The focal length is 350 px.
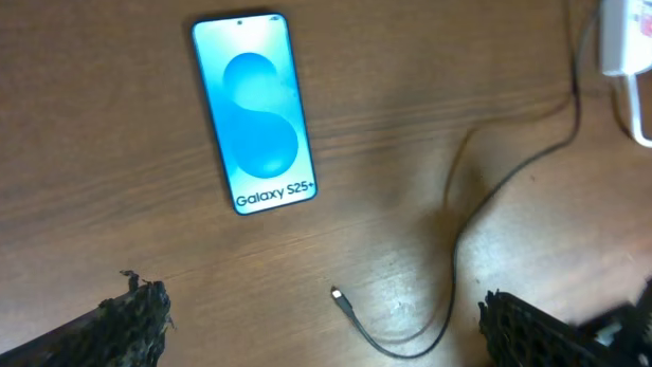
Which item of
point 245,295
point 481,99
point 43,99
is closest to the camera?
point 43,99

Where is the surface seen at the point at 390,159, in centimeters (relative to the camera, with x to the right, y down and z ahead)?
(6.3, -2.4, 34.0)

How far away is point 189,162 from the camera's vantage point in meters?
0.285

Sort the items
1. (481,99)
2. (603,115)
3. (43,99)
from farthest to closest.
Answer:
(603,115) → (481,99) → (43,99)

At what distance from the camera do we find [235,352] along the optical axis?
1.062ft

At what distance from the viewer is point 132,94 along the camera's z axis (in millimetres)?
265

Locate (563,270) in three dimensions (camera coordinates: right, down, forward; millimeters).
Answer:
(315, 115, 445)

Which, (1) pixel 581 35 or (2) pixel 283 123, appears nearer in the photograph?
(2) pixel 283 123

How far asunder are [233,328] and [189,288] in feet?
0.188

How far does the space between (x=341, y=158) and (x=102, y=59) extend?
20.4cm

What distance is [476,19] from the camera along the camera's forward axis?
13.53 inches

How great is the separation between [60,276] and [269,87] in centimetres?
22.3

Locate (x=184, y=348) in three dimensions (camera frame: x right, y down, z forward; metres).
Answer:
(-0.127, 0.149, 0.309)

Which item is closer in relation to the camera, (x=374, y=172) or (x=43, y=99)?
(x=43, y=99)

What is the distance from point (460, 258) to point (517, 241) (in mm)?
83

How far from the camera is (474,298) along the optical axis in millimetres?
404

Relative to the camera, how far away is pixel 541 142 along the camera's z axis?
0.396m

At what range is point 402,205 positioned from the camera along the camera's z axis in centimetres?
35.3

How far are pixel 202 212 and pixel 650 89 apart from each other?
566 millimetres

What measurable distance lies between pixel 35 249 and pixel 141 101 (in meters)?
0.138

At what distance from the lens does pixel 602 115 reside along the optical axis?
419 mm

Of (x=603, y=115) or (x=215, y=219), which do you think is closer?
(x=215, y=219)

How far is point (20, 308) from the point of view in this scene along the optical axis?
26.5 cm
